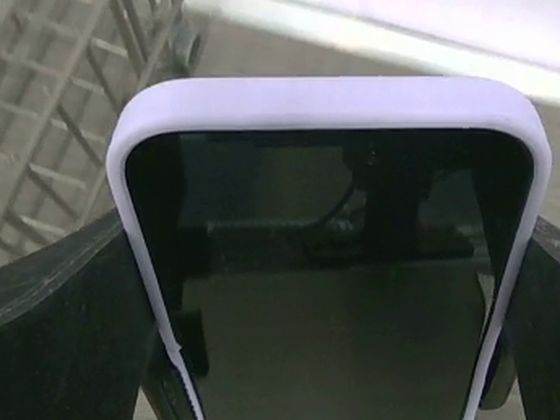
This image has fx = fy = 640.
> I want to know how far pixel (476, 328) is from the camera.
13.4 cm
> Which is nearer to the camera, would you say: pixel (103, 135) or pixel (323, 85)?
Pixel (323, 85)
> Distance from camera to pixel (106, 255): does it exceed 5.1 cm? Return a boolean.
True
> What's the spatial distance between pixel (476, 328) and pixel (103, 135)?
33.4 cm
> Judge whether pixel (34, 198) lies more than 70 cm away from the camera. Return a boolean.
False
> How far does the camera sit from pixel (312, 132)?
10.2 cm
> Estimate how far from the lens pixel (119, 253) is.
11.7 cm
